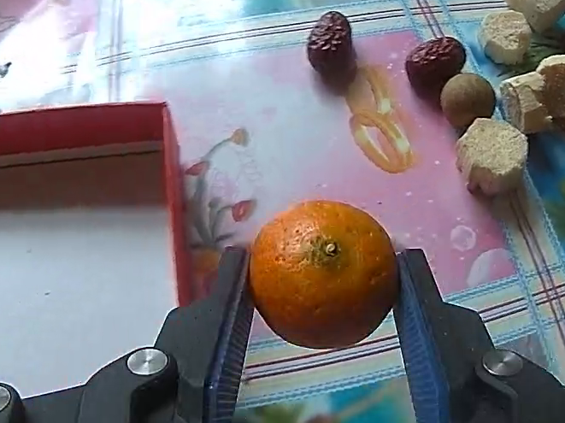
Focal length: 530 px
[request] On the screen, to get to the small orange at [325, 270], which vertical direction does the beige chunk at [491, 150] need to take?
[reply] Down
[request] Destination is the beige chunk. Moving the small orange at [325, 270] there: closer to the camera or farther from the camera?
[reply] Farther
[request] is the small orange at [325, 270] narrow enough for a gripper opening of 0.6 inches? Reply YES or NO.
[reply] NO
[request] Compared with the beige chunk, is the small orange at [325, 270] further right or left in the photo?
[reply] Left
